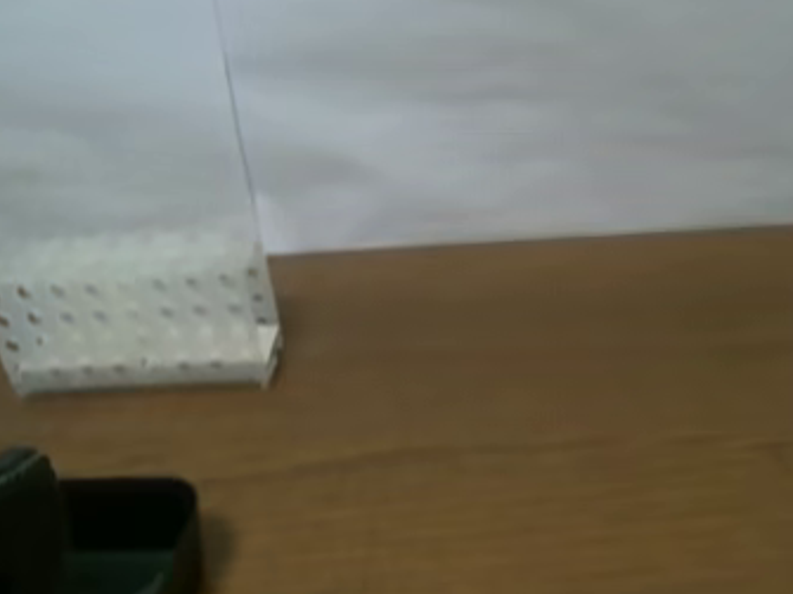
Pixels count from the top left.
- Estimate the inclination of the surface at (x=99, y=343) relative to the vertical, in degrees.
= 2
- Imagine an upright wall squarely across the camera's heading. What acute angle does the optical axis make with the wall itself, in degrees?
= 60
